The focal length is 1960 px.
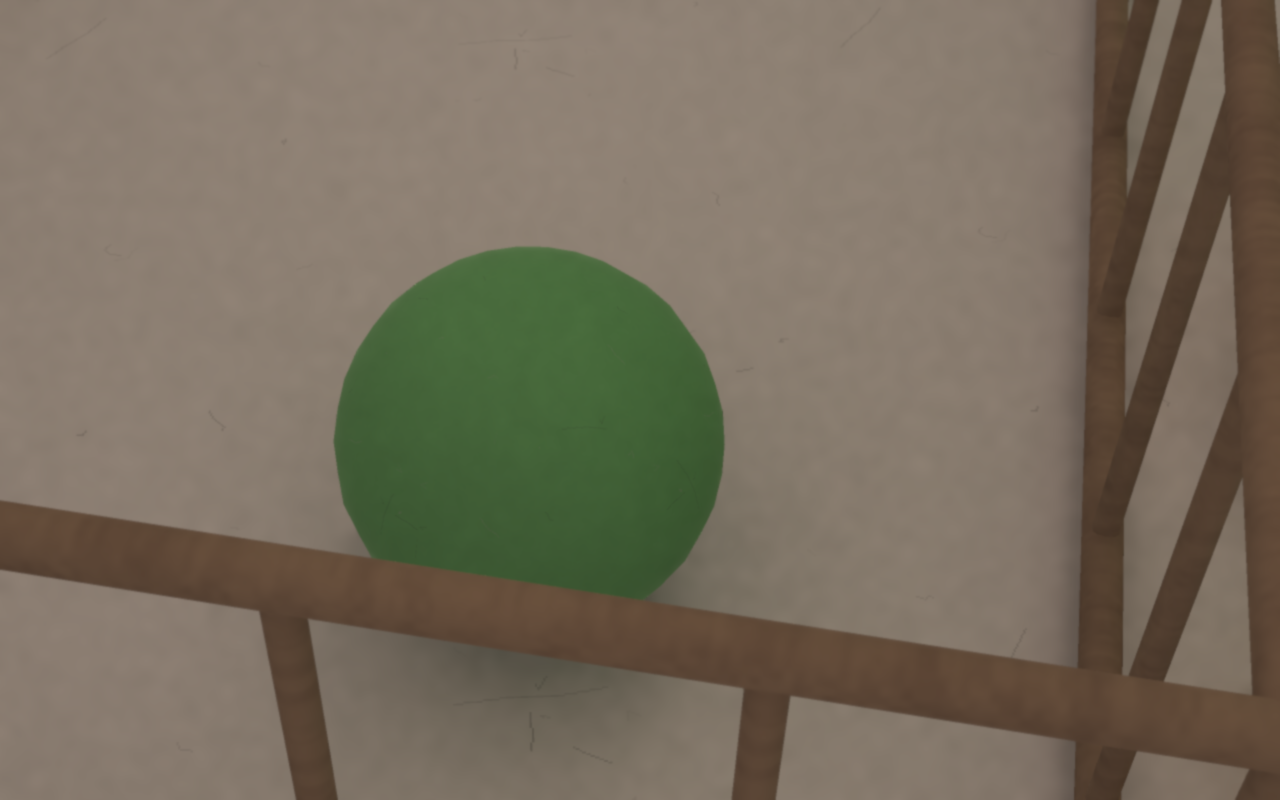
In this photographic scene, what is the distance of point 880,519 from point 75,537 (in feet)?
0.530

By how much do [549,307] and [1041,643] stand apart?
0.312ft

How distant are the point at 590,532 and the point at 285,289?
109mm

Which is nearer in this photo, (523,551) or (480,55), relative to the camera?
(523,551)

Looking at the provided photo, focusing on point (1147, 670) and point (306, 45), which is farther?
point (306, 45)

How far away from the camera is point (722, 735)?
0.287 metres

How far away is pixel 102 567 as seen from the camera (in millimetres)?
182

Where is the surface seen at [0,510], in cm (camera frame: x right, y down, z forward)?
(-6.0, 1.0, 18.4)

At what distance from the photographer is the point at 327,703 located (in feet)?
0.950

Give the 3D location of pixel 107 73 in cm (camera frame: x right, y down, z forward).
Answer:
(-10.5, -6.5, 38.8)

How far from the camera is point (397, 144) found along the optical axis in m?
0.376

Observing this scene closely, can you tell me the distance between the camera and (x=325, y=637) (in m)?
0.297

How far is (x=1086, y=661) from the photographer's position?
29.0cm

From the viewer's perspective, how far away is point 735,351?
13.41 inches

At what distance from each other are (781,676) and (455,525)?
9.4 cm

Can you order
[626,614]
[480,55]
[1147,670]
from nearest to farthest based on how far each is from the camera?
[626,614], [1147,670], [480,55]

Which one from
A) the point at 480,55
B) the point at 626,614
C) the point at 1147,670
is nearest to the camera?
the point at 626,614

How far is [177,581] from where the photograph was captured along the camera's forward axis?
18.2 centimetres

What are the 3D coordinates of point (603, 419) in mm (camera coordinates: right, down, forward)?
(-5, 3, 262)

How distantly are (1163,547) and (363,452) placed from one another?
0.427 ft

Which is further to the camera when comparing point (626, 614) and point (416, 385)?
point (416, 385)

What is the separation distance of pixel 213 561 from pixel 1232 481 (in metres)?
0.113

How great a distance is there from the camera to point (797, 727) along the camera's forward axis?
0.947 feet
